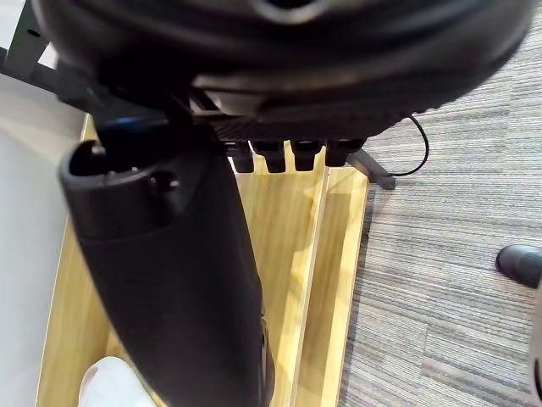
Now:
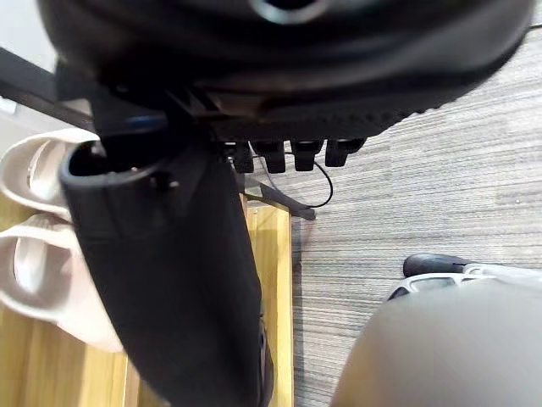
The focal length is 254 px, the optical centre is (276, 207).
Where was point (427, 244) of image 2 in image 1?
[534, 235]
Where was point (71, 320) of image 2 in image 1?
hidden
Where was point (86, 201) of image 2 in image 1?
on the gripper
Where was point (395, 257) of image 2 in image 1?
[488, 244]
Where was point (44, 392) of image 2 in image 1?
hidden
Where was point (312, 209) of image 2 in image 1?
[394, 178]
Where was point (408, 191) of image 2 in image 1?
[524, 168]
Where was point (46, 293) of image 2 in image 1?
hidden
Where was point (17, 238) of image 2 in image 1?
hidden
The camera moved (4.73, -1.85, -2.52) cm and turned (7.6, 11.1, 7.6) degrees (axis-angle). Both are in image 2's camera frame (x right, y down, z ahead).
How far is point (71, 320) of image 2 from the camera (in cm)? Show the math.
Match in image 1: hidden, so can't triangulate
Estimated depth ≈ 22.5 cm
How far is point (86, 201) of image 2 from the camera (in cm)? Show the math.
Match in image 1: it moves with the camera, so can't triangulate
Estimated depth ≈ 3.8 cm
